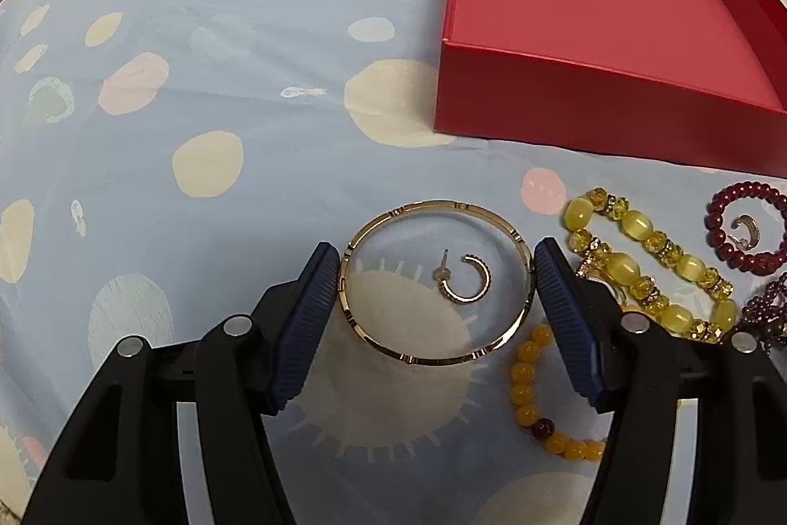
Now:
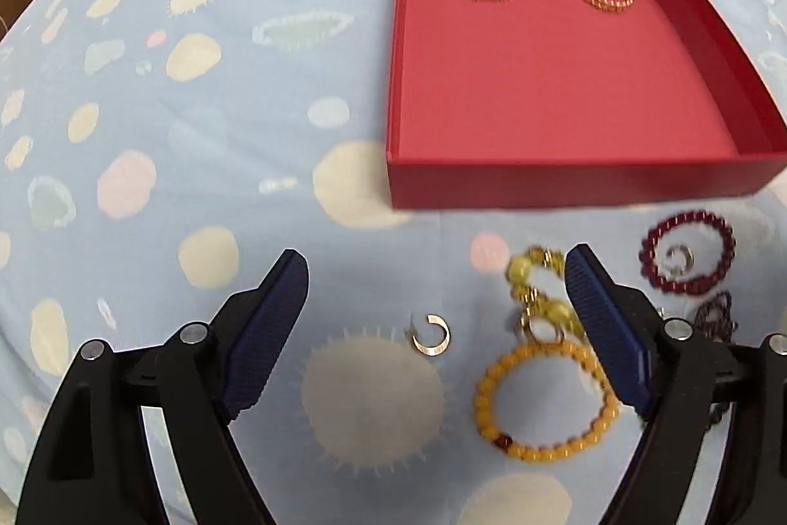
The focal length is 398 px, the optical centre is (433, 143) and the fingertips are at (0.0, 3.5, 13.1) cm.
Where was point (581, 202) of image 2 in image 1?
[644, 153]
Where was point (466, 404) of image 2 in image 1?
[500, 374]
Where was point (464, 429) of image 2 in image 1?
[494, 409]
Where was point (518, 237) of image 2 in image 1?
[577, 177]
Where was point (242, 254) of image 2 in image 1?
[246, 162]
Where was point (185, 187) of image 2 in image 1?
[197, 88]
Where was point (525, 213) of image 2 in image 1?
[584, 154]
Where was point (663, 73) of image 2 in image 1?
[721, 50]
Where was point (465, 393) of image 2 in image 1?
[499, 360]
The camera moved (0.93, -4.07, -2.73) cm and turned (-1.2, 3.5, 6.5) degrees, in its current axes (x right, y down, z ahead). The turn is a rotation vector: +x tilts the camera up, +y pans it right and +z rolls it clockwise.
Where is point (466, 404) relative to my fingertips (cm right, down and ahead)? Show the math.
Same point in image 1: (500, 374)
Lens distortion: too large to triangulate
Depth ≈ 14.2 cm
Right of the camera ≈ 1.4 cm
Down from the camera ≈ 11.1 cm
From the fingertips = (right, down, depth) − fingertips = (1.4, 11.1, 14.2) − (0.0, 3.5, 13.1) = (1.4, 7.6, 1.1) cm
Between the fingers? no
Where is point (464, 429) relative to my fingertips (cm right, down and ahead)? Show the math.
Same point in image 1: (494, 409)
Lens distortion: too large to triangulate
Depth ≈ 13.6 cm
Right of the camera ≈ 1.3 cm
Down from the camera ≈ 12.1 cm
From the fingertips = (right, down, depth) − fingertips = (1.3, 12.1, 13.6) − (0.0, 3.5, 13.1) = (1.3, 8.6, 0.5) cm
Between the fingers? no
